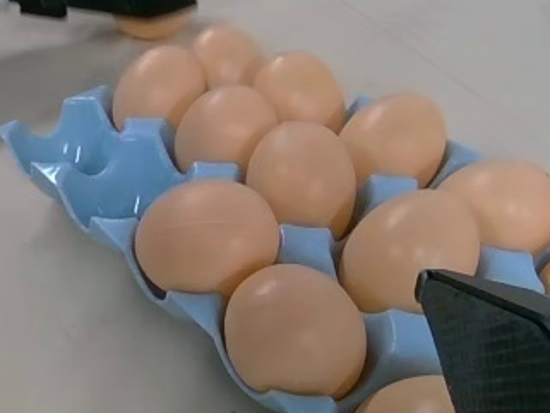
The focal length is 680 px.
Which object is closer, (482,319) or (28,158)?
(482,319)

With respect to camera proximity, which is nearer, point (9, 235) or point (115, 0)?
point (9, 235)

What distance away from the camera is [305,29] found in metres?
0.465

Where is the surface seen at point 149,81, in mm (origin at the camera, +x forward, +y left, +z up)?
(283, 53, 52)

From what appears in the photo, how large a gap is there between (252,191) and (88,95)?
98 mm

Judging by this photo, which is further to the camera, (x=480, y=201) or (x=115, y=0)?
(x=115, y=0)

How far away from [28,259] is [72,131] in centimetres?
5.8

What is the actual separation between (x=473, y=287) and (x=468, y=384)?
13 millimetres

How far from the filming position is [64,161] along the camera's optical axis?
0.897 feet

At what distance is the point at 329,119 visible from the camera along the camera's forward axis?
0.298 meters

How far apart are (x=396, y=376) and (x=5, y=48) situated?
0.336 meters

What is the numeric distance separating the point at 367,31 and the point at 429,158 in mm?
223

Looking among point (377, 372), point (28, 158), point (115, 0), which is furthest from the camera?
point (115, 0)

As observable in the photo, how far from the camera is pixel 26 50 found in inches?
16.45

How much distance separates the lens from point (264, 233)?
0.731 ft

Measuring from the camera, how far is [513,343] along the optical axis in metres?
0.084

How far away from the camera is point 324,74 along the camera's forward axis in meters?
0.300

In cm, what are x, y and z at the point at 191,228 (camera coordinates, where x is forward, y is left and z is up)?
(21.3, 2.7, -0.7)

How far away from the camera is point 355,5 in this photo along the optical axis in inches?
19.79

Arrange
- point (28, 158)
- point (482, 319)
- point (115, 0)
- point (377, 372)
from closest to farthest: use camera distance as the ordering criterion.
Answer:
1. point (482, 319)
2. point (377, 372)
3. point (28, 158)
4. point (115, 0)

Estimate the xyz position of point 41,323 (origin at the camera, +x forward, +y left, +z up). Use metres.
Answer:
(0.246, 0.088, -0.044)

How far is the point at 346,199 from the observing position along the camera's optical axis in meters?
0.259
